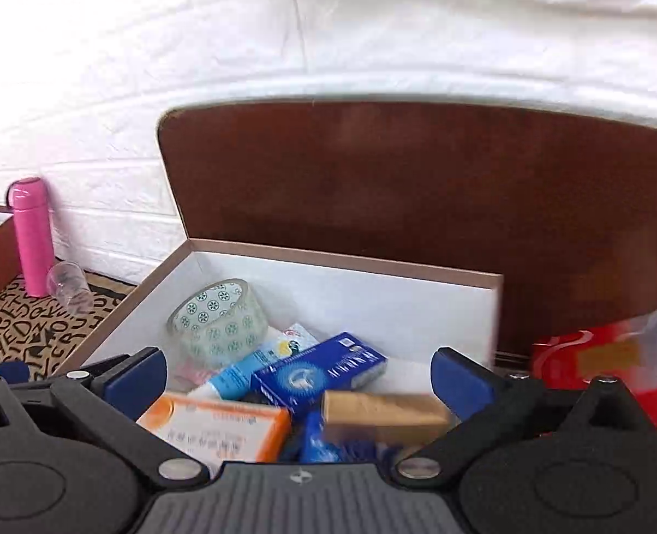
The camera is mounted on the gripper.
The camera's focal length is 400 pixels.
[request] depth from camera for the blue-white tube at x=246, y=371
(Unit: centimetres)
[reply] 35.4 cm.
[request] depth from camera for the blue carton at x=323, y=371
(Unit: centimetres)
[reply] 34.0 cm.
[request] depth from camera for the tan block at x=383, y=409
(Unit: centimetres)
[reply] 26.8 cm.
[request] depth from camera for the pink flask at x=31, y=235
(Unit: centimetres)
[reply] 52.9 cm.
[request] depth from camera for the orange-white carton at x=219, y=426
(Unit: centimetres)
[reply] 28.0 cm.
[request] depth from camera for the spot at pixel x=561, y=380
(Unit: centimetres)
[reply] 26.5 cm.
